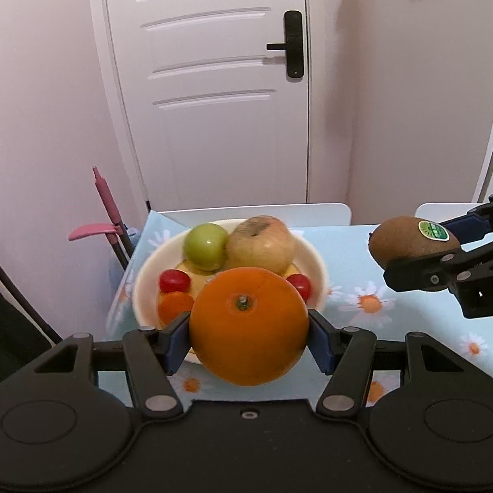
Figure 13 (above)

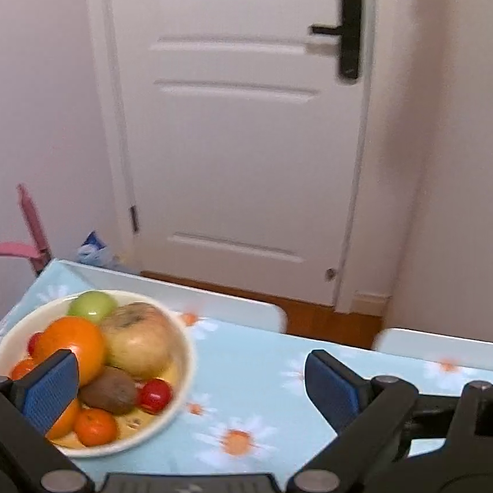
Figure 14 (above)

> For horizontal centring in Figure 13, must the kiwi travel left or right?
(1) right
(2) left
(2)
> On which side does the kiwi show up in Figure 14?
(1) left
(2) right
(1)
